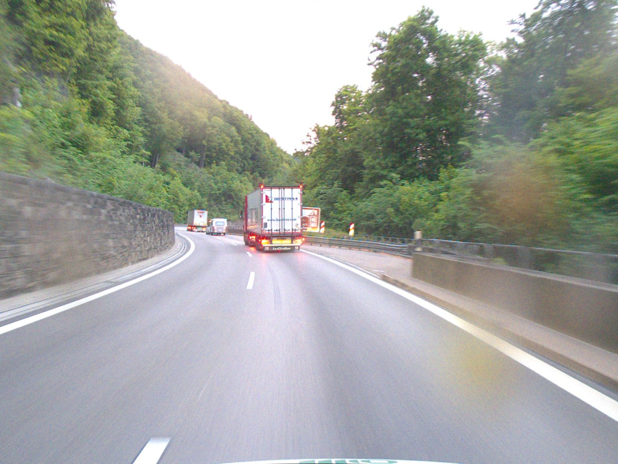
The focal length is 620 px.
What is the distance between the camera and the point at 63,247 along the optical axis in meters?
16.9

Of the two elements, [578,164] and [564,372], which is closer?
[564,372]

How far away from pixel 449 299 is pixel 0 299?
9.15 m

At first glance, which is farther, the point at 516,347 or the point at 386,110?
the point at 386,110

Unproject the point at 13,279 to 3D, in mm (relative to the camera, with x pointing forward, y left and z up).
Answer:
(13570, 6391, -986)

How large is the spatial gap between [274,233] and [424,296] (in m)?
23.6

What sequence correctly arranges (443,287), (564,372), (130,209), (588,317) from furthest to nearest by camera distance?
(130,209) > (443,287) > (588,317) > (564,372)

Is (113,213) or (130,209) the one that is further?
(130,209)

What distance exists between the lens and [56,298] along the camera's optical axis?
45.9ft

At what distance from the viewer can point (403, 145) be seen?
68.2 metres

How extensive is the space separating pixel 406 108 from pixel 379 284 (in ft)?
174

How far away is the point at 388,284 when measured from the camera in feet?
56.3

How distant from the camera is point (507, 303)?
36.1 feet

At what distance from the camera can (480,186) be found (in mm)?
32334

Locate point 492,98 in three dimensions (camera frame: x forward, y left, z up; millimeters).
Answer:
(65301, -19322, 13377)

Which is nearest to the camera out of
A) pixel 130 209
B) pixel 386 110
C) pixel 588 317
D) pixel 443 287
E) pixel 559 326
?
pixel 588 317

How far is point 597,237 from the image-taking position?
19585 millimetres

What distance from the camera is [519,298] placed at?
10.4 metres

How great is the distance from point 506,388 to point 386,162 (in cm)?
6396

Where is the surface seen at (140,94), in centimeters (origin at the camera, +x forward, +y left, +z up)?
(7407, 1994, 1547)

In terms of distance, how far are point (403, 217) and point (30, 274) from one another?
43302 mm

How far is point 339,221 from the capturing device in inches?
2879

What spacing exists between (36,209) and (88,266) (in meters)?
4.27
